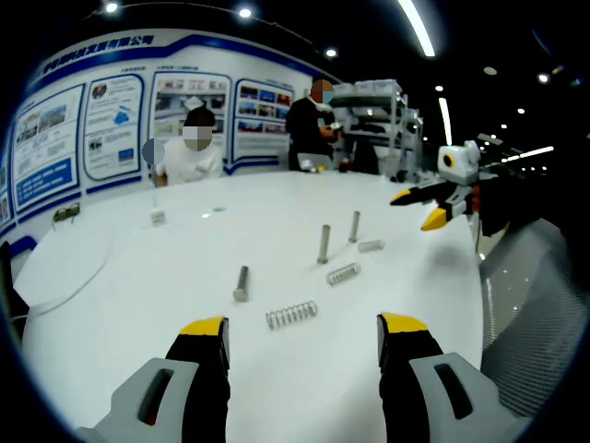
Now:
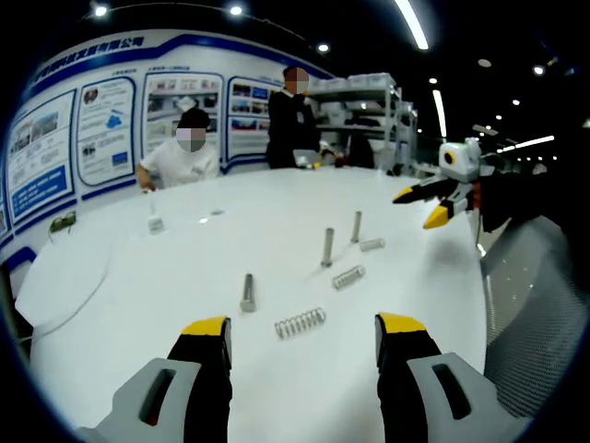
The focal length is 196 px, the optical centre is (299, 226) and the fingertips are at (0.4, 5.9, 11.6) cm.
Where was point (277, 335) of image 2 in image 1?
[268, 325]
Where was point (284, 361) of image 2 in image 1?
[277, 353]
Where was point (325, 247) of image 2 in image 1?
[322, 244]
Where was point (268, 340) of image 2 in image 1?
[261, 331]
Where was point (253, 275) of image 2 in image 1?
[249, 268]
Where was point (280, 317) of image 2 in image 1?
[272, 308]
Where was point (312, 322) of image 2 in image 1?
[304, 314]
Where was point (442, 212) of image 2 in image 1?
[440, 214]
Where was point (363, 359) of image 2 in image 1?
[364, 358]
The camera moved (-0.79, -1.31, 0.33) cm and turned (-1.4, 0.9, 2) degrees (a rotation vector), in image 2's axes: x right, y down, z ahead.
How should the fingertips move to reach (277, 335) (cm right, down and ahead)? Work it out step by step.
Same point in image 1: (268, 325)
Lens distortion: too large to triangulate
Estimated depth ≈ 17.2 cm
Right of the camera ≈ -2.1 cm
Down from the camera ≈ 10.8 cm
From the fingertips = (right, down, depth) − fingertips = (-2.1, 10.8, 17.2) − (0.4, 5.9, 11.6) = (-2.5, 4.9, 5.6) cm
Between the fingers? no
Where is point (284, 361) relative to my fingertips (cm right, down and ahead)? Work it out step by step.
Same point in image 1: (277, 353)
Lens distortion: too large to triangulate
Estimated depth ≈ 14.4 cm
Right of the camera ≈ -1.3 cm
Down from the camera ≈ 12.0 cm
From the fingertips = (right, down, depth) − fingertips = (-1.3, 12.0, 14.4) − (0.4, 5.9, 11.6) = (-1.7, 6.1, 2.8) cm
Between the fingers? no
